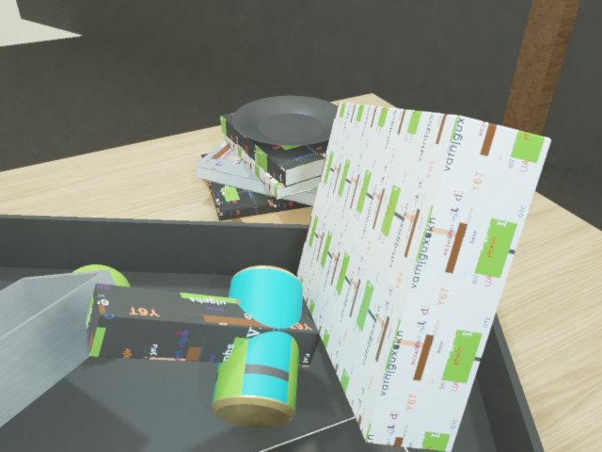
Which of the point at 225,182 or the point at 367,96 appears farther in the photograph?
the point at 367,96

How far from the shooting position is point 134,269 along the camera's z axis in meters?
0.651

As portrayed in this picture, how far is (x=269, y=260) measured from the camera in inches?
24.96

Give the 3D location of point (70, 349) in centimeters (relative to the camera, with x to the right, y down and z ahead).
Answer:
(-17.2, 9.2, 41.1)

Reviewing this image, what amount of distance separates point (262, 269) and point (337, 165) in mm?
119

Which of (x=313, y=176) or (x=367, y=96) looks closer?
(x=313, y=176)

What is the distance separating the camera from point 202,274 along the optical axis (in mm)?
650

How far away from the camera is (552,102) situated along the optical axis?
260.3cm

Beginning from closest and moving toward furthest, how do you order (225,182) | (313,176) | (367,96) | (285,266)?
(285,266) → (313,176) → (225,182) → (367,96)

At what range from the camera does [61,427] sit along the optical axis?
482mm

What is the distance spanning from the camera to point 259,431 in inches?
18.92

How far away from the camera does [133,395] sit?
51.0 cm

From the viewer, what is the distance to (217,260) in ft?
2.091

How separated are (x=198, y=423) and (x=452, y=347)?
0.888 feet

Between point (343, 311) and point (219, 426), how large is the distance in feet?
0.566

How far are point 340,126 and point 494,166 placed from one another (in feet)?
0.828

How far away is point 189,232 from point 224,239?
39mm

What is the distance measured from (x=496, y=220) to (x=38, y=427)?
1.388 feet

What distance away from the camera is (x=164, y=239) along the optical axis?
623mm

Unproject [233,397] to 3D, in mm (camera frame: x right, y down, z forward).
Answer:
(-50, 128, 410)

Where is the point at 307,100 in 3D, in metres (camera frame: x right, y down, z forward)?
(0.009, -0.181, 0.790)

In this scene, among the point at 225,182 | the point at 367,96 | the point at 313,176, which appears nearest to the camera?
the point at 313,176
